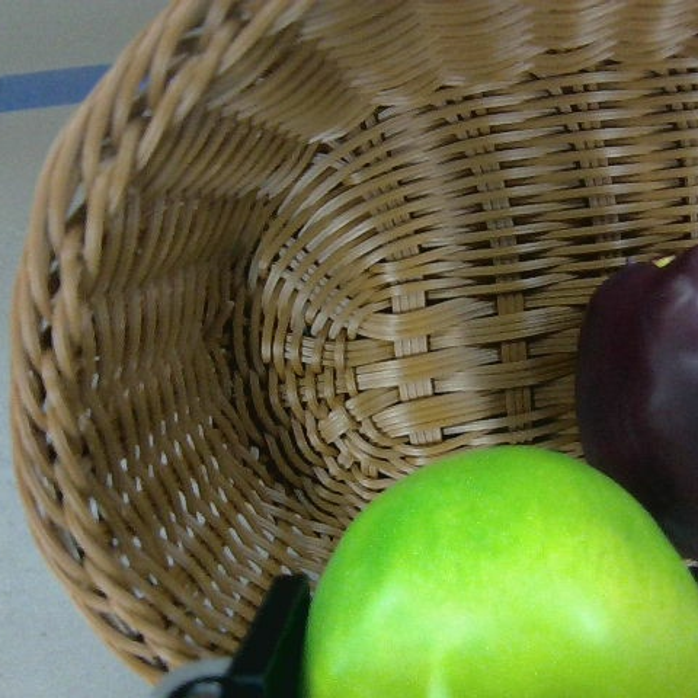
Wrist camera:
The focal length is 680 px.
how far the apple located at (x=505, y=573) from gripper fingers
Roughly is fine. 41 millimeters
